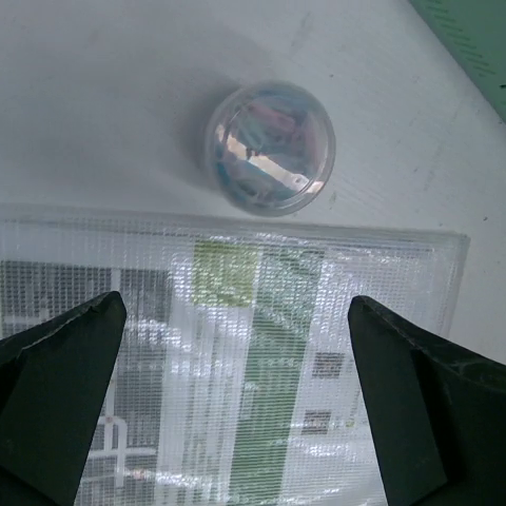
Q1. For my lab report, what is the width of the jar at x=270, y=148?
A1. 6.2 centimeters.

Q2. Let me know the depth of the jar at x=270, y=148.
A2. 18.5 centimeters.

